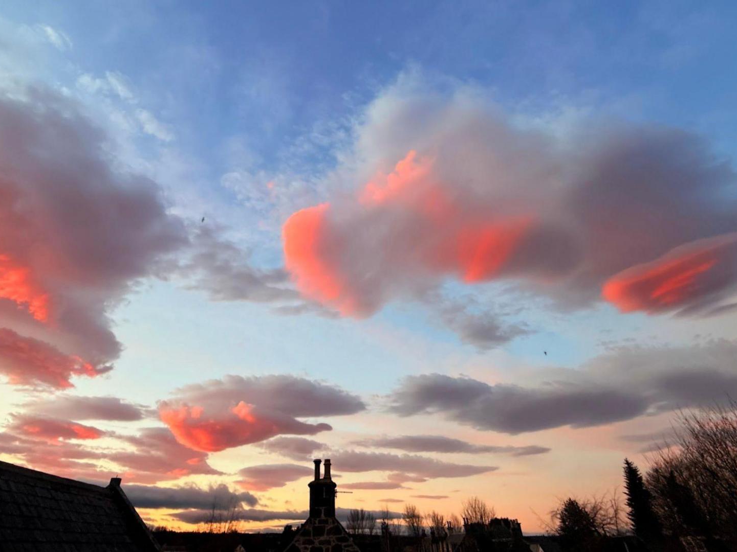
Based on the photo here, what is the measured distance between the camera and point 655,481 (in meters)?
58.8

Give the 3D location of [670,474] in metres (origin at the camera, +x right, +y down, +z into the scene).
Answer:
(30.00, 19.59, 54.16)

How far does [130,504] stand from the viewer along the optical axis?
713 inches

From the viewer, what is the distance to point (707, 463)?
35.9 meters

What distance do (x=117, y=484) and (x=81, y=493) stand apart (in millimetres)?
2757

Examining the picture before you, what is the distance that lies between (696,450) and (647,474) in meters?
39.8

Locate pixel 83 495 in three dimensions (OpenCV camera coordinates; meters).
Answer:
(-9.53, 7.19, 16.05)

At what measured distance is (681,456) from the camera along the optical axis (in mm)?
45331

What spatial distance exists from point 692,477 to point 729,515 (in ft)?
16.8

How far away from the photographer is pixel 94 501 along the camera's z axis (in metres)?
16.6

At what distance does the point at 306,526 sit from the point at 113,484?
769cm

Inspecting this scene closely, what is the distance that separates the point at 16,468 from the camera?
44.1ft

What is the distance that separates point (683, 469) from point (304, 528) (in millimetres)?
44978

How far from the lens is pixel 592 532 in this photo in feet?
271

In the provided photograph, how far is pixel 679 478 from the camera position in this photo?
50.6 metres

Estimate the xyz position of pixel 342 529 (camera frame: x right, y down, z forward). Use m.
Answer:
(-0.98, 8.61, 17.47)

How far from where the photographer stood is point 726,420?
36.2 m
